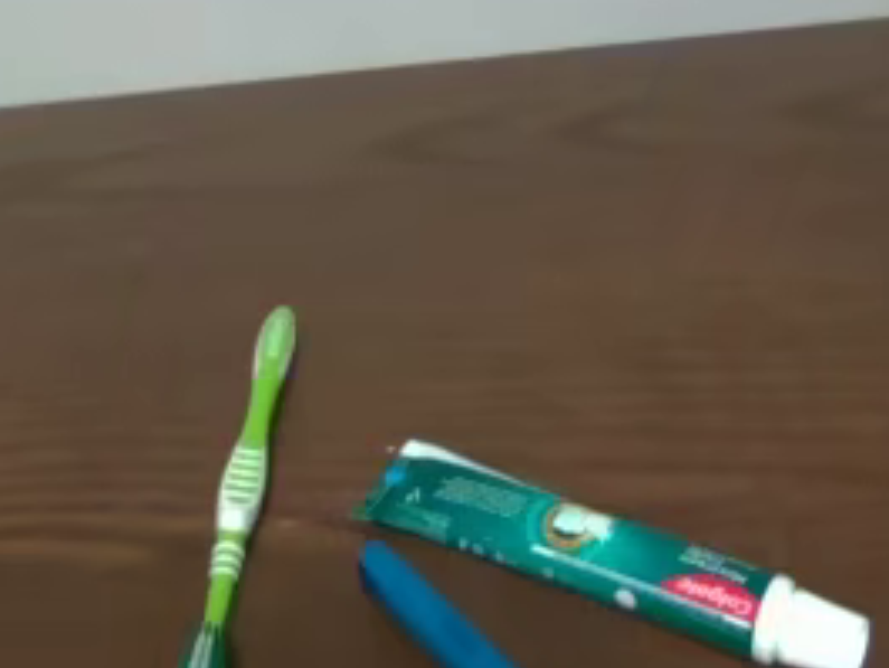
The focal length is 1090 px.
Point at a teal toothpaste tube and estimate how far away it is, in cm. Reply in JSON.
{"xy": [444, 498], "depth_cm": 31.6}
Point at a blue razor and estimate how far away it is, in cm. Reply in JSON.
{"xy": [431, 619], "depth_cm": 27.8}
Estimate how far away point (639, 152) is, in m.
0.500
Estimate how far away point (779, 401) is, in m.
0.351
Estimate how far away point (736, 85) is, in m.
0.550
